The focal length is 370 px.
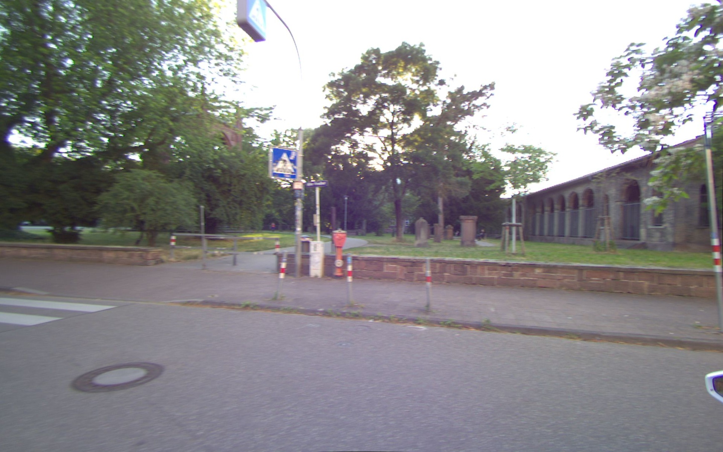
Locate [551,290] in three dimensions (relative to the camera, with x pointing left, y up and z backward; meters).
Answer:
(-4.20, -1.34, -8.32)

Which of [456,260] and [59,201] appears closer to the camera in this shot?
[456,260]

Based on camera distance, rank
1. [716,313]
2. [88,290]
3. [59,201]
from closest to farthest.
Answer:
[716,313] → [88,290] → [59,201]

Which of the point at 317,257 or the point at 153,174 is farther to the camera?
the point at 153,174

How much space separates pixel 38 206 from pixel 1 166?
6.92 feet

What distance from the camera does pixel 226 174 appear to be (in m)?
22.6

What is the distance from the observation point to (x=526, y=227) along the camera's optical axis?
48397 millimetres

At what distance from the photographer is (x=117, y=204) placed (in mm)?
12924

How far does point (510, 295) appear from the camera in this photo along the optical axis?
7776 millimetres

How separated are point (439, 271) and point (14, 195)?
1602 centimetres

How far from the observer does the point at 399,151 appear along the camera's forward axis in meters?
24.6

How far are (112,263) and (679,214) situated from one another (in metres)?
27.2

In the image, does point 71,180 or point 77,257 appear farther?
point 71,180

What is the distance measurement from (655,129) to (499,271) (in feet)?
14.0

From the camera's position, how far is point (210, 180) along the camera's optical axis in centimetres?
2267

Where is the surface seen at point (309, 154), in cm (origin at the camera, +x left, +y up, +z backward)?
(391, 508, -2628)

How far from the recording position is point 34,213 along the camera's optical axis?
1489 cm

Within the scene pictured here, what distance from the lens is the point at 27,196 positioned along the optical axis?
14.4 meters

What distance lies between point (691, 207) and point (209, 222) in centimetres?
2891

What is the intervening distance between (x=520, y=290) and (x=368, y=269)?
380cm

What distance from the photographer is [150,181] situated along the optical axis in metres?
13.2

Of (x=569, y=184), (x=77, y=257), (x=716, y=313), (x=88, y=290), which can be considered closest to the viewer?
(x=716, y=313)

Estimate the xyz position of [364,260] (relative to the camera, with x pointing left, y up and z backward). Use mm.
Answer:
(1, -826, -10006)
